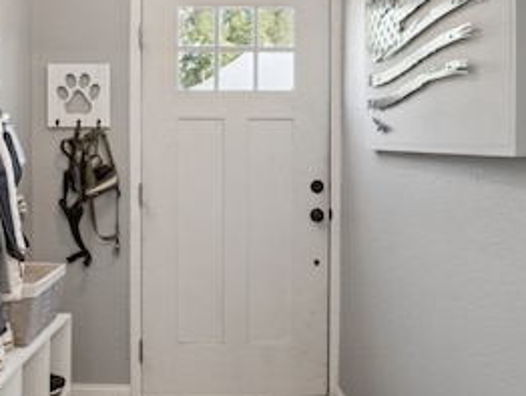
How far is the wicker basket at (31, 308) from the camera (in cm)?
189.8
